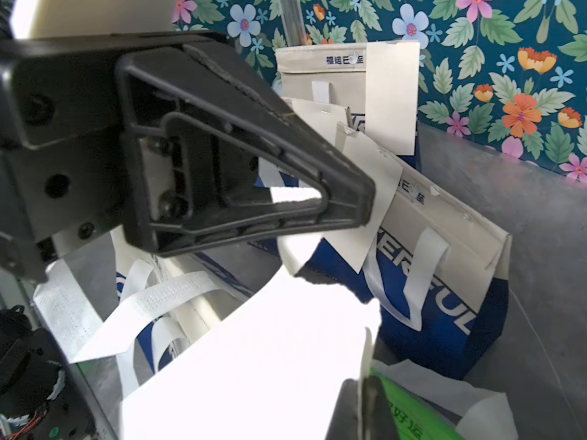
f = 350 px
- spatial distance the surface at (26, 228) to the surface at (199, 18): 78.7 centimetres.
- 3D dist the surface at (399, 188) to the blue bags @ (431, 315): 11.8 centimetres.
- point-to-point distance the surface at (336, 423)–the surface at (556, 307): 49.6 centimetres.
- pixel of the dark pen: Dark pen not found.
